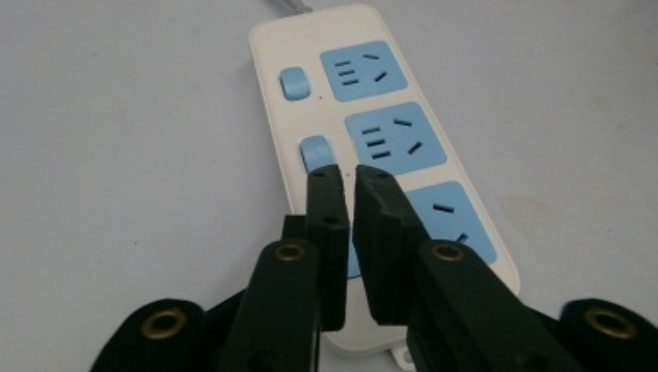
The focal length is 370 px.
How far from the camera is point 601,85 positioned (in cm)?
20.6

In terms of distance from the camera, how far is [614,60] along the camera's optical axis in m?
0.216

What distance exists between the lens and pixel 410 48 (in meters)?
0.222

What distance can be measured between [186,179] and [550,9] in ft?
0.804

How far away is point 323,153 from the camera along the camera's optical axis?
0.489 feet

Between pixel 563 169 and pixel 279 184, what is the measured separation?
137 millimetres

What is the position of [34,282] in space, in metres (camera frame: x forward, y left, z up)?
(0.155, 0.127, -0.042)

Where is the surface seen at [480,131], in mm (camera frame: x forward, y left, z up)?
(191, -77, 28)

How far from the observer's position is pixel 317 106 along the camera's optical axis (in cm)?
16.4

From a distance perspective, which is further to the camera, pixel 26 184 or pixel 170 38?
pixel 170 38

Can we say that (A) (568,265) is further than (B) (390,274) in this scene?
Yes

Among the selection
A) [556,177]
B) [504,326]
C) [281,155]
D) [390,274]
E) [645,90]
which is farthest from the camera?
[645,90]

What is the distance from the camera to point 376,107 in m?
0.163

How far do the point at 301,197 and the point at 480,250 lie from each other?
66 millimetres

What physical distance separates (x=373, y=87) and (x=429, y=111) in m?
0.027

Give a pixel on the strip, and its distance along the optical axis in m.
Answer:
(403, 84), 0.170 m

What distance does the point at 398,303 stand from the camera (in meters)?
0.080

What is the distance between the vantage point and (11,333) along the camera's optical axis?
14.4 cm
